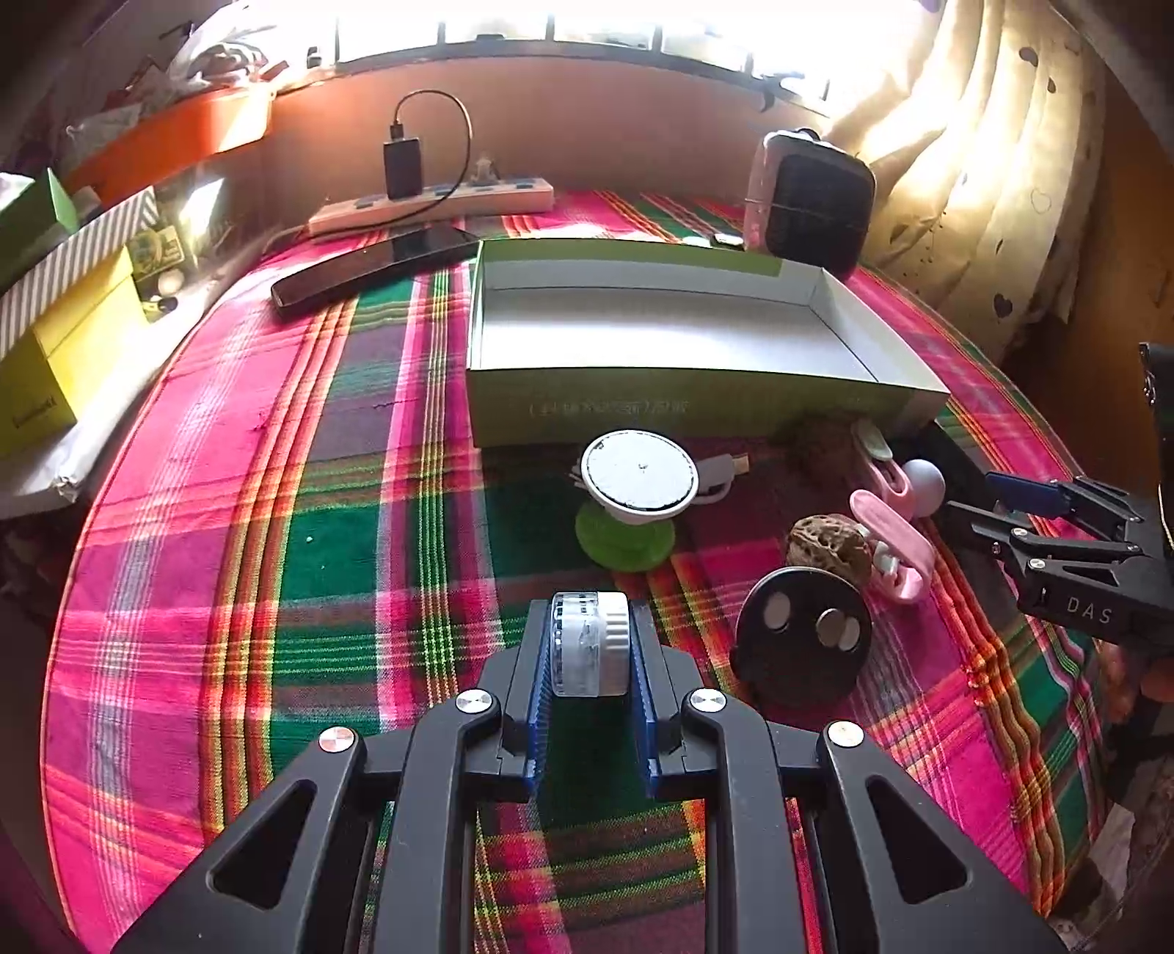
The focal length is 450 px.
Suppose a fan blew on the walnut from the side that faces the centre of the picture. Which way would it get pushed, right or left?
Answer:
right
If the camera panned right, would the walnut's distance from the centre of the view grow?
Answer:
no
